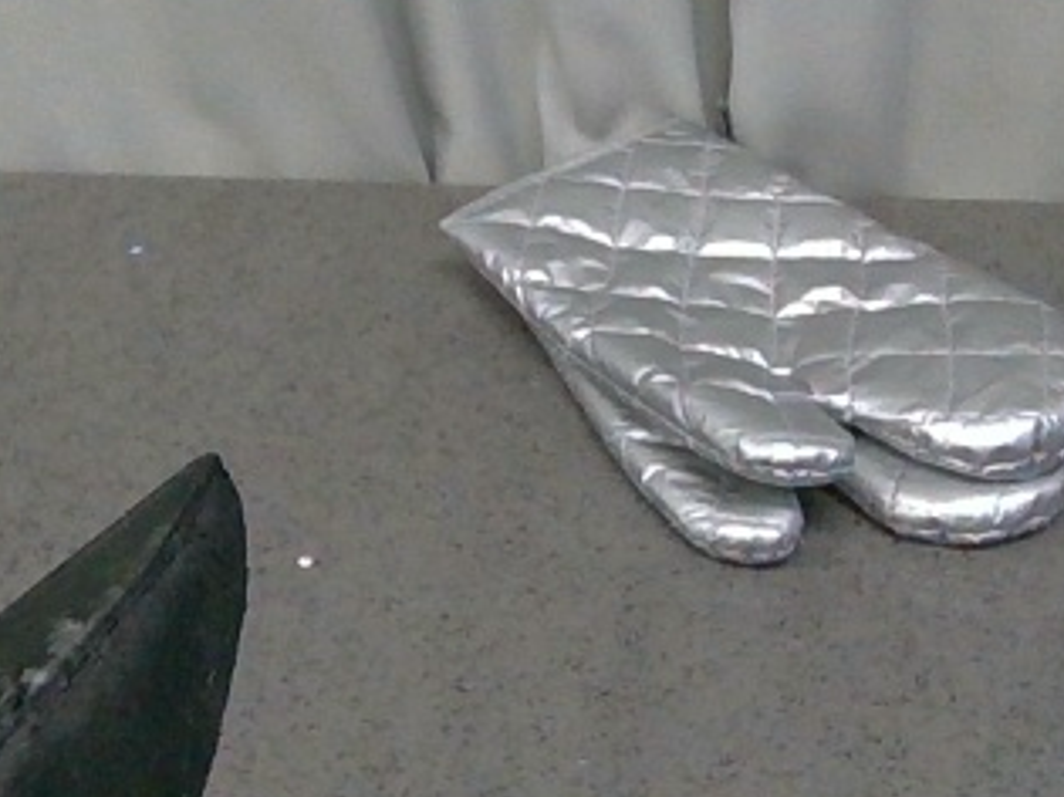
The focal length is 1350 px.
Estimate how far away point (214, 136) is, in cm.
68.5
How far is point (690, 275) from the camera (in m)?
0.57
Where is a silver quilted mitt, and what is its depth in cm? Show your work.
Position in the image: (744, 336)
Edges: (457, 213), (1049, 517)
Size in pixels = sqrt((1049 - 457)^2 + (517 - 213)^2) = 665 px
Actual size ≈ 28.0 cm
Distance = focal length * actual size / size in pixels = 1350 * 28.0 / 665 = 56.8 cm
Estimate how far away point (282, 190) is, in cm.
68.7
